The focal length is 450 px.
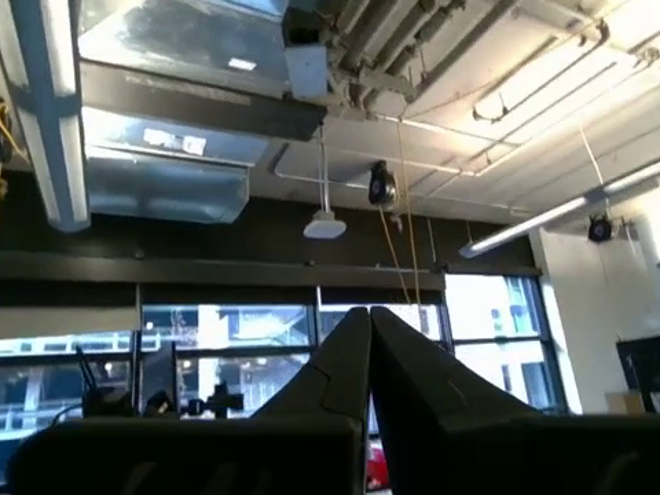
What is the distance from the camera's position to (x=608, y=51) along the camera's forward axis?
262.4 cm

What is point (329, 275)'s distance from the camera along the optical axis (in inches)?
179.53

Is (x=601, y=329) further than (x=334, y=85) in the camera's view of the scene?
Yes

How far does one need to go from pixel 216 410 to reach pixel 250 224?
2.834 meters

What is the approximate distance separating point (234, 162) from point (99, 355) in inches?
76.85

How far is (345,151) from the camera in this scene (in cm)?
369.3

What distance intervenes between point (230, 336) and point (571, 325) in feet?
11.961

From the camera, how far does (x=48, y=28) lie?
1305mm

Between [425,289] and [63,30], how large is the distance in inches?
167.99

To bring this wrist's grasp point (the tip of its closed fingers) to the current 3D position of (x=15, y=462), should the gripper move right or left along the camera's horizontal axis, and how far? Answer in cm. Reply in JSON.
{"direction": "left", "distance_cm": 3.6}

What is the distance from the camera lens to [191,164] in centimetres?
310.7

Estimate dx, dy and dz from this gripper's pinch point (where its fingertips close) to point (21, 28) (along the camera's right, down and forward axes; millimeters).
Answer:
(-913, -659, 1179)

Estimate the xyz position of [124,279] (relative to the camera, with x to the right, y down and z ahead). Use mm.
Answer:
(-1728, 272, 3724)

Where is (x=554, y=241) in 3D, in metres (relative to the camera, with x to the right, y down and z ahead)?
(2.631, -0.072, 5.194)

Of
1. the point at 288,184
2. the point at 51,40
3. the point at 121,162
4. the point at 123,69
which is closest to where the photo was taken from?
the point at 51,40

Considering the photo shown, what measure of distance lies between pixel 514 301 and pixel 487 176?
183.5 cm

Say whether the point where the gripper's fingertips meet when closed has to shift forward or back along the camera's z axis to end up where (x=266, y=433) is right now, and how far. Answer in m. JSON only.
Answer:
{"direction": "back", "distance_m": 0.075}

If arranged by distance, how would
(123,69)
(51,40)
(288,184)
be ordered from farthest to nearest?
(288,184), (123,69), (51,40)

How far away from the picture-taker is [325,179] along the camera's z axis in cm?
385.2

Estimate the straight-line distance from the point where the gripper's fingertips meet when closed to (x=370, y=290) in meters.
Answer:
4.771

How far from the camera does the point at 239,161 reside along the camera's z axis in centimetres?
316.7

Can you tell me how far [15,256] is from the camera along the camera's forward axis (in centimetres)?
342.2

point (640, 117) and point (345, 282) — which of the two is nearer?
point (640, 117)

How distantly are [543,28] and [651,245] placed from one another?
3.471 metres

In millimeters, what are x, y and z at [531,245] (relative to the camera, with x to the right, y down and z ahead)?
(2414, -24, 5324)

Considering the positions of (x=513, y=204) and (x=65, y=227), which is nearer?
(x=65, y=227)

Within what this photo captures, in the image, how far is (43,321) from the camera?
11.414 feet
